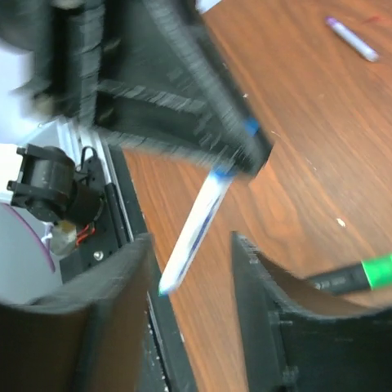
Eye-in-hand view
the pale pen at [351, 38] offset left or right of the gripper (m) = 0.211 right
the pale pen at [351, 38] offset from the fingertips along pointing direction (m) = 0.351
